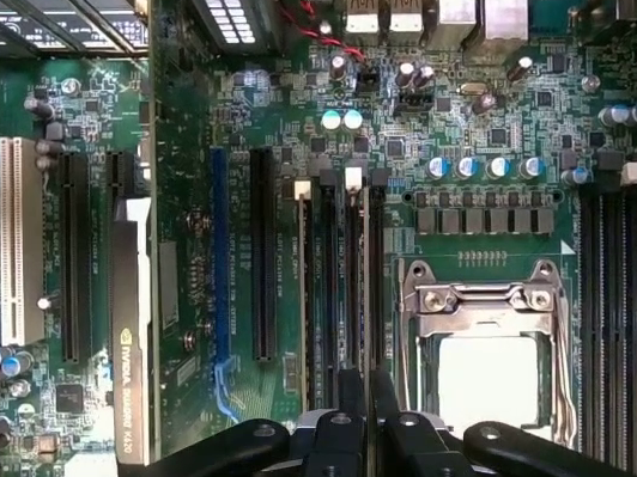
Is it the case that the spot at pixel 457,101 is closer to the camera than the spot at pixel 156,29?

No

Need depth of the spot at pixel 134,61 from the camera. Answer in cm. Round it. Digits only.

21

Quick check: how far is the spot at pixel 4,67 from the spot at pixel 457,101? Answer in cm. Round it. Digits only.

20

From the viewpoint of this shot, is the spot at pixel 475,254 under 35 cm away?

Yes

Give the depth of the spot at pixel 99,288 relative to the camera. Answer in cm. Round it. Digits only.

21

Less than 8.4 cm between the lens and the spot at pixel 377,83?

No

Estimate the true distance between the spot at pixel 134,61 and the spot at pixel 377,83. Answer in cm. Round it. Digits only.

11

